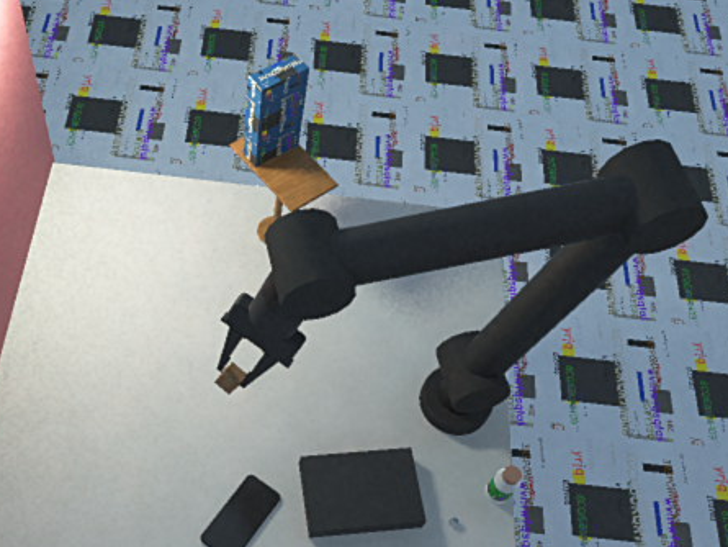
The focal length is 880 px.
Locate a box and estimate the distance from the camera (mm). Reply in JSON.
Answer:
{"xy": [360, 492], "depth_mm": 1474}

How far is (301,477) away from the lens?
149.1 centimetres

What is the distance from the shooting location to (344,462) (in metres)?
1.499

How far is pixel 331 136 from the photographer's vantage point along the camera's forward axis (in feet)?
9.721

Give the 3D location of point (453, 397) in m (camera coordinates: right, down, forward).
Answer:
(0.151, 0.208, 1.492)

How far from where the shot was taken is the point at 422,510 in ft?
4.840

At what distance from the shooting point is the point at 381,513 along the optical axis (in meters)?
1.460

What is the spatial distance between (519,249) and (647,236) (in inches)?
6.23

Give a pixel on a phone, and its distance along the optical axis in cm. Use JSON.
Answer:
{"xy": [241, 518], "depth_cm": 144.1}

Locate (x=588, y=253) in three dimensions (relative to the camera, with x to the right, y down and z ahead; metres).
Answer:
(0.301, -0.026, 1.238)

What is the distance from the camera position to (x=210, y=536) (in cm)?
141.5

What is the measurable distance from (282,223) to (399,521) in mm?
603

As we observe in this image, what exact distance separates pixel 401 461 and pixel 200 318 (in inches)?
18.30

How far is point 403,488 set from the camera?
149.1cm

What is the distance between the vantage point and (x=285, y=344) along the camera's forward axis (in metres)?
1.220

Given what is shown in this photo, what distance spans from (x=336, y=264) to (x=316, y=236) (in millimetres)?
45

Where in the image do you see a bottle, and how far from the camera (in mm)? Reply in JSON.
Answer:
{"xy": [503, 485], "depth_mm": 1486}
